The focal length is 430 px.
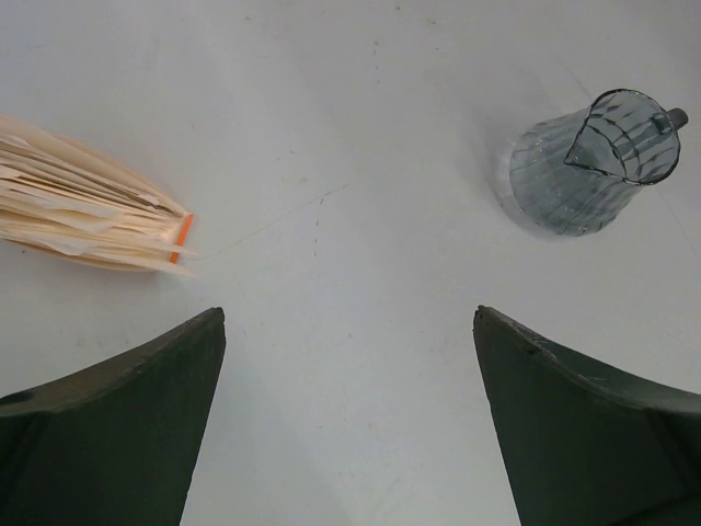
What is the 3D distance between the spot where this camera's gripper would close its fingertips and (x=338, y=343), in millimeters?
197

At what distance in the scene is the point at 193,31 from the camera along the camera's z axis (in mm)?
377

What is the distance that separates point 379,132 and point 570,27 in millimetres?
245

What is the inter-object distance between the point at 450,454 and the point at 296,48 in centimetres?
37.5

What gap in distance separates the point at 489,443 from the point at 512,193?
0.22m

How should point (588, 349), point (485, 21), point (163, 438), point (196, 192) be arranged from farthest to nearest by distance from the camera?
point (485, 21) > point (588, 349) > point (196, 192) > point (163, 438)

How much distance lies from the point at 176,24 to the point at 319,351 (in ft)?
1.02

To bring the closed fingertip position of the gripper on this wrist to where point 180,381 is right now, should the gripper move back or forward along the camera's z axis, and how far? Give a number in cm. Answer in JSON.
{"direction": "back", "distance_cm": 3.9}

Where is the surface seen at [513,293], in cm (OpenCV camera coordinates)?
(13.8, 2.3, 37.2)

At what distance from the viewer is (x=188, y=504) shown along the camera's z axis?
0.998ft

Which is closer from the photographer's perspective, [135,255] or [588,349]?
[135,255]

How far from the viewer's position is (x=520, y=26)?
0.43 m

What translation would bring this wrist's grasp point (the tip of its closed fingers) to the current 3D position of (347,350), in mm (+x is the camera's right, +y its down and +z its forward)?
(-3, 49, 192)

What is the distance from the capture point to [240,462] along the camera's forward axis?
1.031ft

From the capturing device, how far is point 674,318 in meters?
0.39

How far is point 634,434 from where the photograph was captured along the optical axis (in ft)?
0.21

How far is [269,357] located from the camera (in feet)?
1.09

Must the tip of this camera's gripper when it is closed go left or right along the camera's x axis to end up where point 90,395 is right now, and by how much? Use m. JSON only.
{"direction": "left", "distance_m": 0.046}

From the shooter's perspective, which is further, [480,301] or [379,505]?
[480,301]

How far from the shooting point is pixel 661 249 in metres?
0.40

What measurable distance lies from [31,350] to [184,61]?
10.31 inches

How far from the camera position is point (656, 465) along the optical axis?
0.06m

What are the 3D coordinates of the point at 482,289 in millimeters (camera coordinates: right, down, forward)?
(110, 20, 369)

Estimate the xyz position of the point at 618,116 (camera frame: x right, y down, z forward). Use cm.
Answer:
(21.0, -11.9, 33.8)

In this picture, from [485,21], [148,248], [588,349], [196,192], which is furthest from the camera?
[485,21]

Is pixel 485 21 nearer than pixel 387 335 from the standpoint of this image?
No

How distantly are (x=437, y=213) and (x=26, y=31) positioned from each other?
0.38 meters
